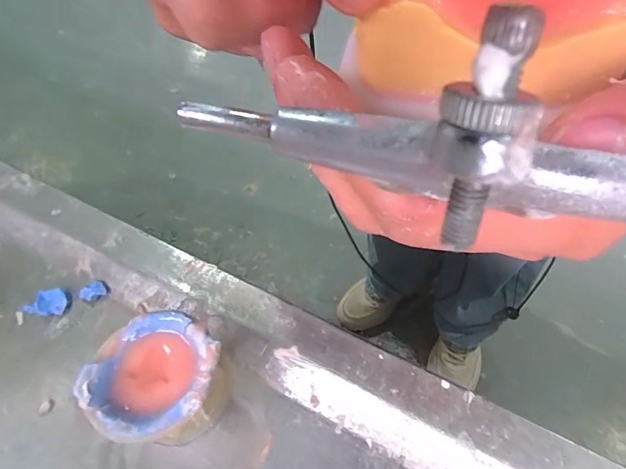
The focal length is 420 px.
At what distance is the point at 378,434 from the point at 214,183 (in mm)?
1160

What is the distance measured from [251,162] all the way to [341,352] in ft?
3.804

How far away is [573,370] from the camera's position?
0.886 m

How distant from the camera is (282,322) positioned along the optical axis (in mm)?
193

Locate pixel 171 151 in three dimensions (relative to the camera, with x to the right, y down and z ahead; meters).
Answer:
(-0.406, -0.240, 1.284)

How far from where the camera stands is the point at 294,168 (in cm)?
122.5

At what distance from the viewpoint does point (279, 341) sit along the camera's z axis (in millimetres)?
189

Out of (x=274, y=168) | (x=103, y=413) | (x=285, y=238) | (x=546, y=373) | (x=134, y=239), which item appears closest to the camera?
(x=103, y=413)

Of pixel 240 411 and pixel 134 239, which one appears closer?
pixel 240 411

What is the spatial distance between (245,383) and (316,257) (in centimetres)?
90.0

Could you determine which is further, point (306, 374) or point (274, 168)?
point (274, 168)

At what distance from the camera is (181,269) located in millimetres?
212

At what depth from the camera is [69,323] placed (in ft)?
0.698

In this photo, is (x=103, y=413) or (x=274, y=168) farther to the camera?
(x=274, y=168)

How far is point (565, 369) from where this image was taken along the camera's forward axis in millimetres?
891

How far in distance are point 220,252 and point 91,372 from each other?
0.982 m

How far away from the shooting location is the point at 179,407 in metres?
0.149

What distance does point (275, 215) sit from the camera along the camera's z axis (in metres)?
1.165

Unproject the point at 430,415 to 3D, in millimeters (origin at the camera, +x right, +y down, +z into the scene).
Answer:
(47, 72, 164)

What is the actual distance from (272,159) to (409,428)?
115.7cm

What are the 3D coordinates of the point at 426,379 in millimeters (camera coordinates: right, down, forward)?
(48, 61, 172)

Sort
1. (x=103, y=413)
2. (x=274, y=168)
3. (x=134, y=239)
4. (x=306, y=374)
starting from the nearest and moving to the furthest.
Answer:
(x=103, y=413) → (x=306, y=374) → (x=134, y=239) → (x=274, y=168)

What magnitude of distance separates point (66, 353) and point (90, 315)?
0.019m
